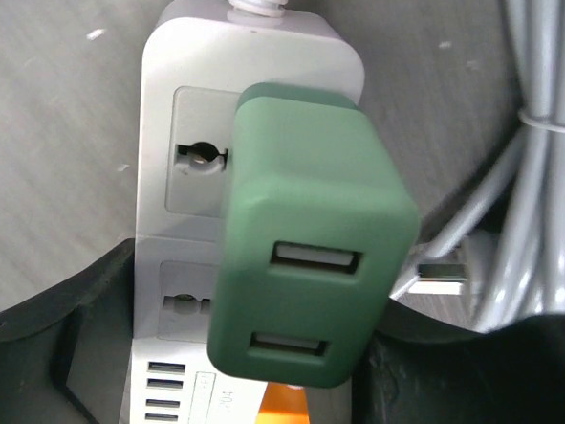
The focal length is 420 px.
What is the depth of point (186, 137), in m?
0.10
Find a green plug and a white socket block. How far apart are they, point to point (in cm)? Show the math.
Green plug: at (323, 218), depth ≈ 6.2 cm
White socket block: at (219, 50), depth ≈ 8.6 cm
Offset across the image ≈ 3.7 cm
Depth offset = 8.6 - 6.2 = 2.4 cm
Distance = √(offset across the image² + depth offset²) = √(3.7² + 2.4²) = 4.4 cm
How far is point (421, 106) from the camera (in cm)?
14.3
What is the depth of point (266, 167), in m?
0.06
